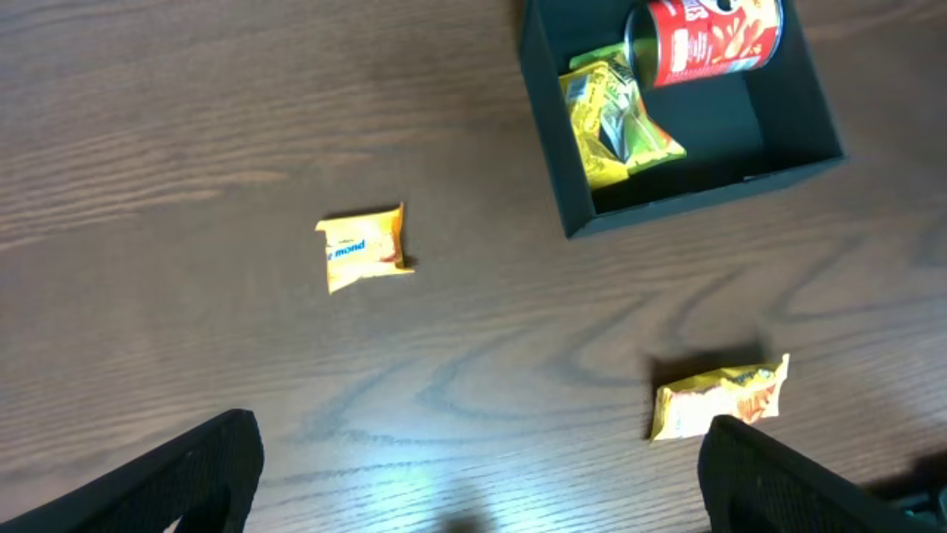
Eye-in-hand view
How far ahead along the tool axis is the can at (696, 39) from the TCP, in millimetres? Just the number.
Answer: 339
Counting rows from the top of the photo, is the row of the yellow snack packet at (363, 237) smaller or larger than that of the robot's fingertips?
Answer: Smaller
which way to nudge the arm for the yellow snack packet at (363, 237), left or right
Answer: left
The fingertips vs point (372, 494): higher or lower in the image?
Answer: Higher
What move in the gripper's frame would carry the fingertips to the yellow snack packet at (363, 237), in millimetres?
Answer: left by 92, down by 78, forward by 290
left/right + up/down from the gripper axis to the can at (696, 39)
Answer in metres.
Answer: right by 0.17, up by 0.07
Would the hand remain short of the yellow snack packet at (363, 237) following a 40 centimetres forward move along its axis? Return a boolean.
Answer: False
